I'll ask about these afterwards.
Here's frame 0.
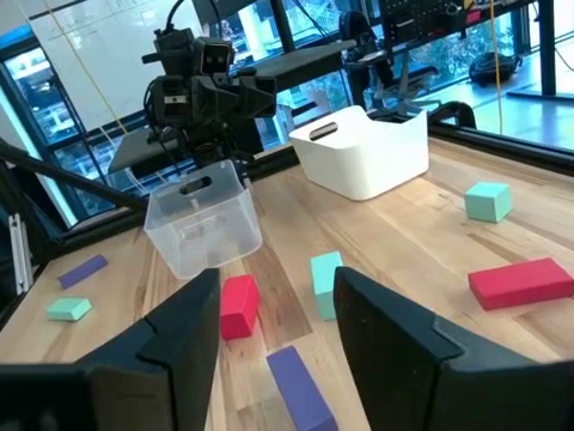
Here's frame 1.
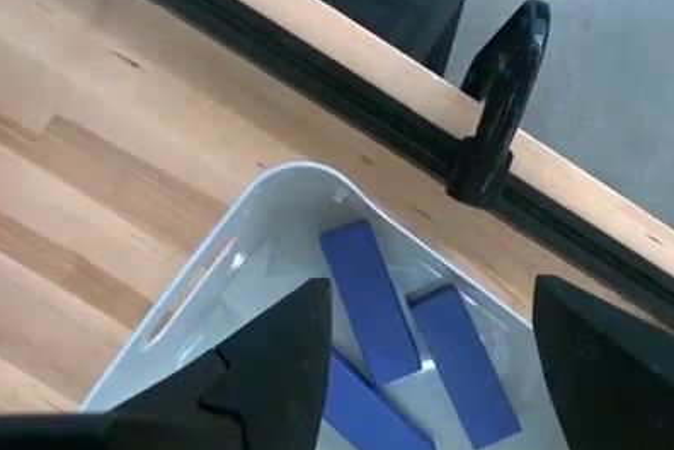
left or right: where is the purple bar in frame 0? left
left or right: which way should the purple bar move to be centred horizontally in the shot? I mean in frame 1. left
